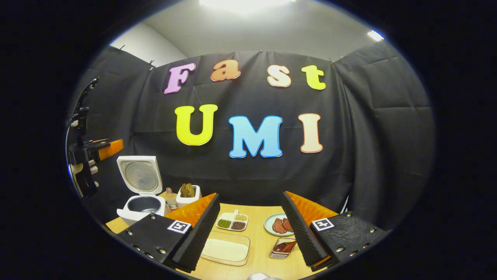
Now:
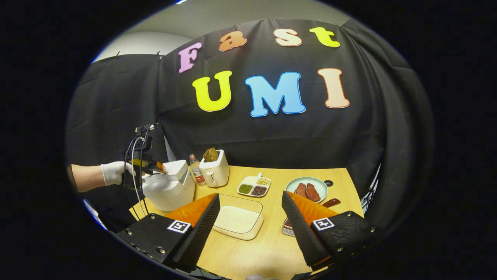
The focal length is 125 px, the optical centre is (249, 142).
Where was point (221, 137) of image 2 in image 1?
[195, 172]
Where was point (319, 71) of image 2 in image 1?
[299, 116]
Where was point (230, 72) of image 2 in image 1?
[215, 107]
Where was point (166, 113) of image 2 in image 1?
[141, 135]
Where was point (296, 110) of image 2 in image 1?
[273, 154]
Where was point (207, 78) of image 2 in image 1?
[191, 108]
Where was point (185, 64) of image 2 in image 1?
[172, 85]
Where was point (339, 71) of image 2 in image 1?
[318, 117]
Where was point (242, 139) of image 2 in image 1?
[217, 177]
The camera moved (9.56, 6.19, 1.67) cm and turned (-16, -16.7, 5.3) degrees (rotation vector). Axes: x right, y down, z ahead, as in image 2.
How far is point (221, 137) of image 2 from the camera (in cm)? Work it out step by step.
Match in image 1: (195, 172)
Lens distortion: too large to triangulate
Estimated depth ≈ 92.0 cm
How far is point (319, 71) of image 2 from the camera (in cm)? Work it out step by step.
Match in image 1: (299, 116)
Lens distortion: too large to triangulate
Estimated depth ≈ 57.5 cm
